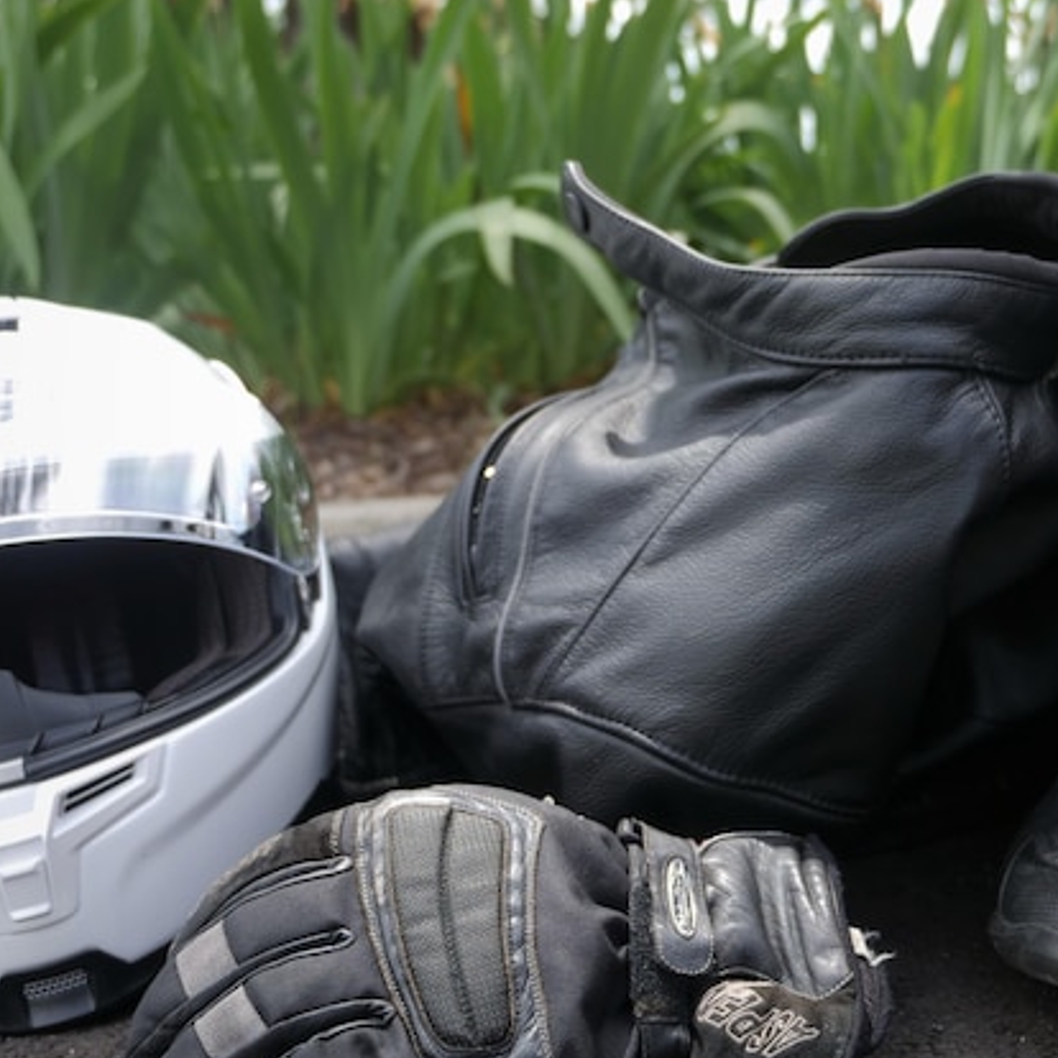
What's the distance from my viewpoint to the black motorcycle glove at (504, 980)?
Answer:
85.7 cm.
